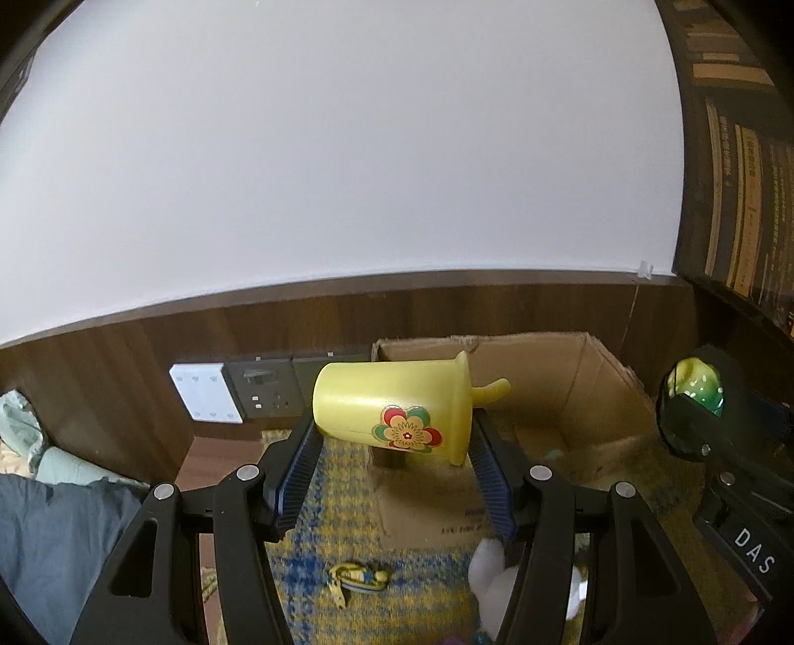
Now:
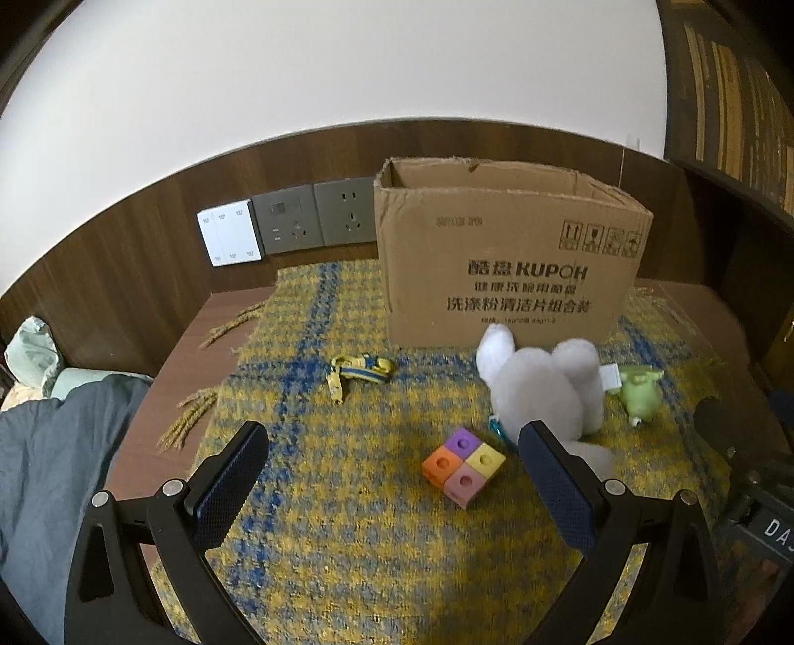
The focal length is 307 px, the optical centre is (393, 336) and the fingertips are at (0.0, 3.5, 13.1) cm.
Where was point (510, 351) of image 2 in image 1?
[501, 568]
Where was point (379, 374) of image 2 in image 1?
[377, 588]
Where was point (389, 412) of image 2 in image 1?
[389, 615]
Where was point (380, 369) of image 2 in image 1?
[378, 582]
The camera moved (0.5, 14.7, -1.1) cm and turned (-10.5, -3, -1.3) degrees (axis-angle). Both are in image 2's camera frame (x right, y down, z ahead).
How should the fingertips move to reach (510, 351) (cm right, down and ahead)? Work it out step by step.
In image 1: (501, 568)
Lens distortion: too large to triangulate
Estimated depth ≈ 22.3 cm
Right of the camera ≈ 9.0 cm
Down from the camera ≈ 1.1 cm
From the fingertips = (right, down, depth) − fingertips = (9.0, 1.1, 22.3) − (0.0, 3.5, 13.1) = (9.0, -2.4, 9.2) cm
Would closing now pinch that exact spot? no
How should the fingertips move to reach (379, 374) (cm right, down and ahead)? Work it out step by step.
In image 1: (377, 588)
Lens distortion: too large to triangulate
Estimated depth ≈ 24.7 cm
Right of the camera = (x − centre x) × depth / focal length = (379 − 393) × 24.7 / 307 = -1.1 cm
Down from the camera = (y − centre y) × depth / focal length = (374 − 336) × 24.7 / 307 = 3.1 cm
From the fingertips = (right, down, depth) − fingertips = (-1.1, 3.1, 24.7) − (0.0, 3.5, 13.1) = (-1.1, -0.4, 11.6) cm
Would closing now pinch that exact spot? no
